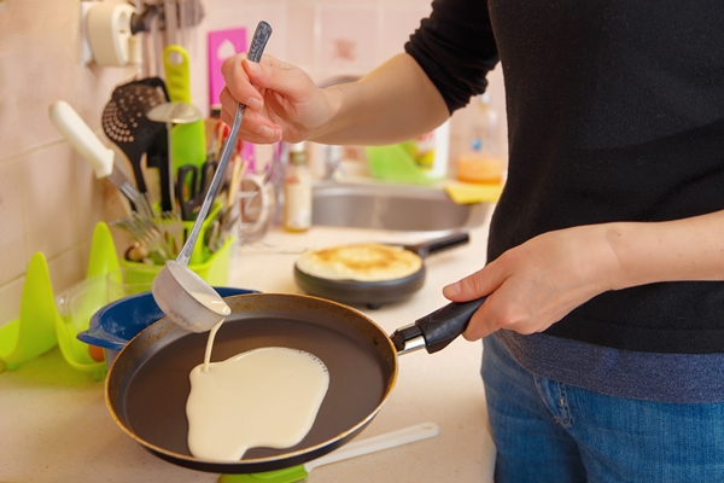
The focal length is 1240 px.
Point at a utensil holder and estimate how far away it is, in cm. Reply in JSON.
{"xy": [197, 261], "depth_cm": 145.4}
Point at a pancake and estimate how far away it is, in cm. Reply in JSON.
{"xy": [360, 262], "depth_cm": 156.4}
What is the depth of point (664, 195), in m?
1.094
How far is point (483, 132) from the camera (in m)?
2.129
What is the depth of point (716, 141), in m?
1.072
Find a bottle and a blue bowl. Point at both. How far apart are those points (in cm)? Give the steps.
Bottle: pixel (483, 149), depth ≈ 212.1 cm
Blue bowl: pixel (129, 320), depth ≈ 129.1 cm
Offset in the image plane ≈ 50.8 cm
Depth offset = 212.1 - 129.1 = 83.0 cm
Straight-line distance = √(offset in the image plane² + depth offset²) = √(50.8² + 83.0²) = 97.3 cm
